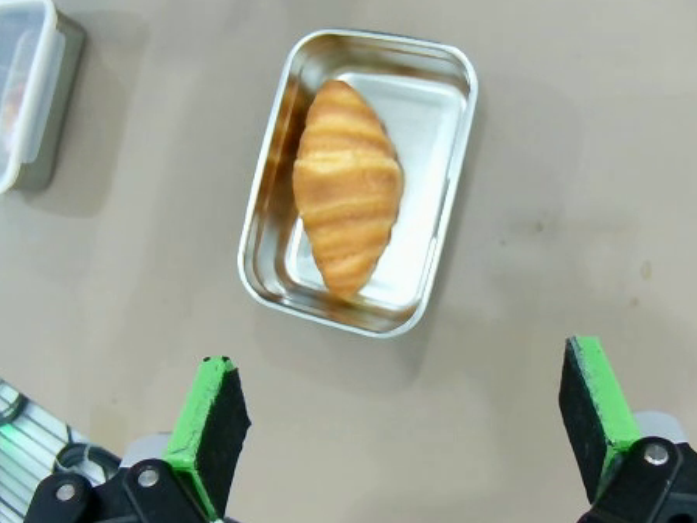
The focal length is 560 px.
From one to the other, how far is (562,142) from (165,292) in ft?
1.065

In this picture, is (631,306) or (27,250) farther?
(27,250)

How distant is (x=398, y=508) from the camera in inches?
15.36

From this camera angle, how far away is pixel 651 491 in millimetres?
79

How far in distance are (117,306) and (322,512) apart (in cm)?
24.1

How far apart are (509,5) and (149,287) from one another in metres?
0.357

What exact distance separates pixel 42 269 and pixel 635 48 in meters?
0.541

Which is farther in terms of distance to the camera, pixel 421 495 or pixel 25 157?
pixel 25 157

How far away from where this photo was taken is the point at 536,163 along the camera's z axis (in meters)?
0.360

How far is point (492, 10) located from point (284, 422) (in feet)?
1.116

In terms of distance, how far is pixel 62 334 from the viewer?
19.05 inches

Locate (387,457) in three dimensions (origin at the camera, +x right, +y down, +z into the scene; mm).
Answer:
(26, 142, 392)

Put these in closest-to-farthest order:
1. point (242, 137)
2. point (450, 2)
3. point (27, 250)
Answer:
point (450, 2) < point (242, 137) < point (27, 250)

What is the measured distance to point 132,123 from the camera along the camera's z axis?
1.500ft

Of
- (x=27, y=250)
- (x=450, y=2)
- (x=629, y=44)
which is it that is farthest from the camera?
(x=27, y=250)

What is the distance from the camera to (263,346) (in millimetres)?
420

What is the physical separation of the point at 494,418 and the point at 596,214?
154 mm

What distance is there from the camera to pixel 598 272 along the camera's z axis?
1.141ft

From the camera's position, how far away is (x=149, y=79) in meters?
0.452

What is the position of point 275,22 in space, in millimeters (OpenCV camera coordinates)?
(-60, -187, 416)

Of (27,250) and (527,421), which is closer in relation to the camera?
(527,421)

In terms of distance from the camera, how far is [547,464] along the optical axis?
358 mm

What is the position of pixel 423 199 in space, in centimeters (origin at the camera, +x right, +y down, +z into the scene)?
(5.0, -4.2, 37.9)
